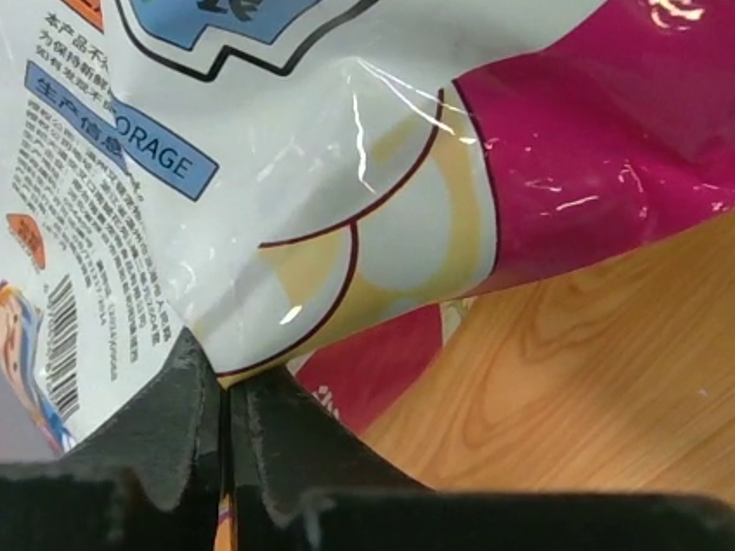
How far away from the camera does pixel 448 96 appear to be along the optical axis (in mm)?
109

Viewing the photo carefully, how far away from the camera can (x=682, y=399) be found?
263 mm

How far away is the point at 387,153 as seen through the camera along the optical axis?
10.9 centimetres

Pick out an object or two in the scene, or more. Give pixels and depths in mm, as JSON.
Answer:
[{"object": "printed foil", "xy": [319, 75], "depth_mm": 112}]

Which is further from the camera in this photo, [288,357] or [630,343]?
[630,343]

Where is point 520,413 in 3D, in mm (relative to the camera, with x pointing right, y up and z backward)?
(54, -50, -291)

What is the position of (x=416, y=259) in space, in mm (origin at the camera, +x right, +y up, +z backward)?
(7, 3, -113)

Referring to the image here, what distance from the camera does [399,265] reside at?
0.113 meters

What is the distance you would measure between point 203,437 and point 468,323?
0.720 ft

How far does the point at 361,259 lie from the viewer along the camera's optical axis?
112mm

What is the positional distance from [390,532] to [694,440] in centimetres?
25.3

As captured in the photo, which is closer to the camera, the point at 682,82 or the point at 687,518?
the point at 687,518

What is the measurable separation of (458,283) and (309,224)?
0.024 metres

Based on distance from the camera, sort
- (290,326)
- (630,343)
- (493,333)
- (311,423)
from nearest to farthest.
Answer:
(311,423), (290,326), (630,343), (493,333)

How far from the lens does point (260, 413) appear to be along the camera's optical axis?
0.307 feet

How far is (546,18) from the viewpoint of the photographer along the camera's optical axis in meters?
0.106

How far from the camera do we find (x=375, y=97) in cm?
11.0
